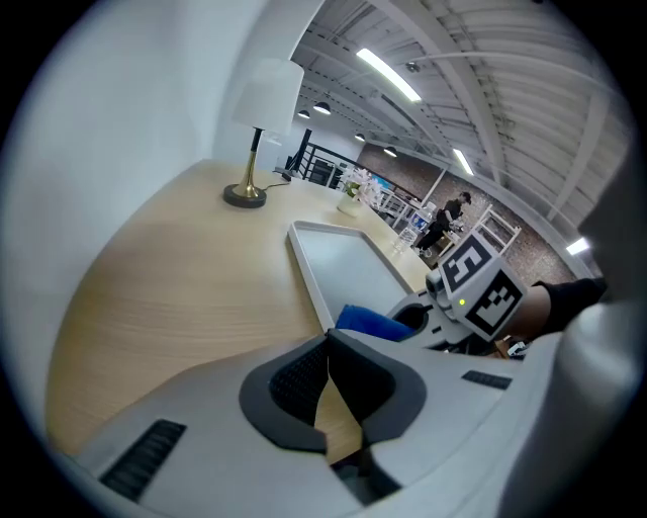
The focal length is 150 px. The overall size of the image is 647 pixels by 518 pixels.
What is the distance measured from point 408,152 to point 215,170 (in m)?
7.016

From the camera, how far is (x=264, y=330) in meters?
0.187

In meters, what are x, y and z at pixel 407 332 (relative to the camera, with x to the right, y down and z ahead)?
(0.109, 0.102, 0.176)

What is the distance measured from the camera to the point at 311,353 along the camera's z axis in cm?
7.6

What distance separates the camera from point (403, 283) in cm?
37.6

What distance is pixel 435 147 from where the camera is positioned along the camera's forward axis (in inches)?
152.47

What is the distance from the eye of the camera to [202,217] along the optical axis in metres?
0.293

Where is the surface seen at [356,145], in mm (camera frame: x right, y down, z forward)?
(1418, -5120, 6078)

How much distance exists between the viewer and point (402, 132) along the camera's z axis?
4.182m

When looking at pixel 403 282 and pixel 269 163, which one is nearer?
pixel 403 282

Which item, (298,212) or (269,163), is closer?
(298,212)

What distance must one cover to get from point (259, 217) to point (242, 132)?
0.870 meters

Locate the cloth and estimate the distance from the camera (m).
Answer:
(372,322), 0.180 m

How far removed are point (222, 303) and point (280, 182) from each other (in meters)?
0.627

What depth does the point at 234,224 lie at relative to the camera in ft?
1.058

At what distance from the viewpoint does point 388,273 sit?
1.314ft

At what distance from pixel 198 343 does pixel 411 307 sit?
0.282 metres
